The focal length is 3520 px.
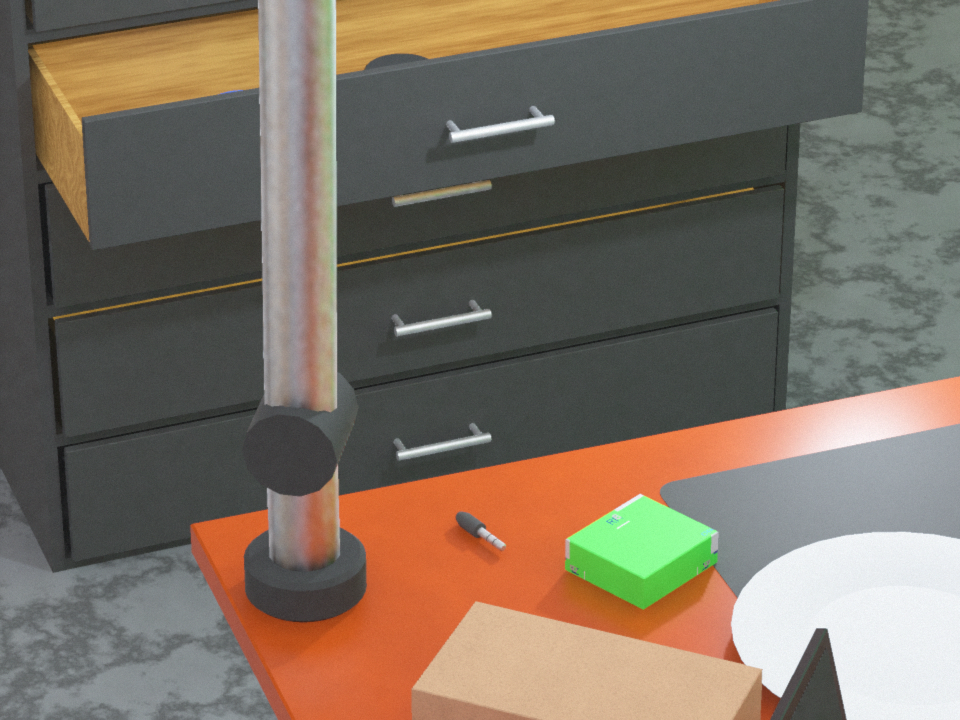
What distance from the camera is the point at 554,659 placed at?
8.104 feet

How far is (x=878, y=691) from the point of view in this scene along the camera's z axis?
2.523 metres

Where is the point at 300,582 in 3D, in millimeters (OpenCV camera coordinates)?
(-132, 164, 2589)

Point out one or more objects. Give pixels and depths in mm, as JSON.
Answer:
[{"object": "box", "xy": [641, 551], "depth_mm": 2634}]

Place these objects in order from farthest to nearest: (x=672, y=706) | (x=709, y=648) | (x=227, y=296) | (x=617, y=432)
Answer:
(x=617, y=432), (x=227, y=296), (x=709, y=648), (x=672, y=706)

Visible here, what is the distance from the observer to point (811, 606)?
2611 millimetres

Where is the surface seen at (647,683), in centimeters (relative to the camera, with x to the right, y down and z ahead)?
(11.6, 22.5, 244.5)

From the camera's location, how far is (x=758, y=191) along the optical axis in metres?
4.065

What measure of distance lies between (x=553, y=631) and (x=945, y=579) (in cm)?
33.0

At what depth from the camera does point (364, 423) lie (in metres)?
4.015

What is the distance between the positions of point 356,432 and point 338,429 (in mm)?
1475

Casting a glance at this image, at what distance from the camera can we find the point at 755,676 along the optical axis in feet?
8.046

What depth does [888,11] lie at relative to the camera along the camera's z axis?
5.255 metres

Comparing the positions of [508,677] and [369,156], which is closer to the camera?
[508,677]

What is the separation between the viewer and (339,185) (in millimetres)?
3635

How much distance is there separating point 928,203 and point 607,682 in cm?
238.3

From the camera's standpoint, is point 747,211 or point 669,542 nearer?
point 669,542

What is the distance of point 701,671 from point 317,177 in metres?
0.436
